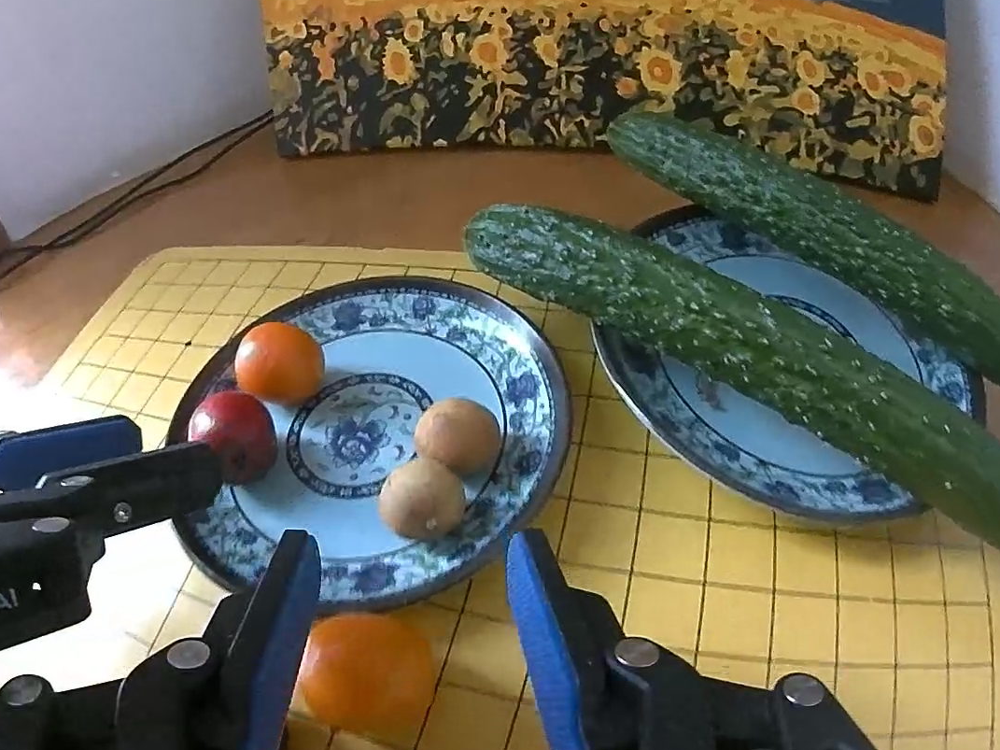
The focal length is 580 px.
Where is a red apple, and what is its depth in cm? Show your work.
Position in the image: (235, 432)
Endpoints: (203, 398), (268, 468)
Size in pixels = √((268 - 203)² + (468 - 398)²) = 96 px
Actual size ≈ 3.3 cm
Depth = focal length · actual size / size in pixels = 580 · 3.3 / 96 = 19.9 cm
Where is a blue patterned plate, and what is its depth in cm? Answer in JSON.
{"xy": [509, 339], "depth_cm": 21.8}
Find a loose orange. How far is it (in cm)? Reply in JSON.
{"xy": [367, 671], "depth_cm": 12.7}
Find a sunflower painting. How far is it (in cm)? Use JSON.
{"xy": [602, 3], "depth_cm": 28.5}
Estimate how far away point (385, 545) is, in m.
0.18
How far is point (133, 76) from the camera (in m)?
0.41
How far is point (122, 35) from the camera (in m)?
0.38
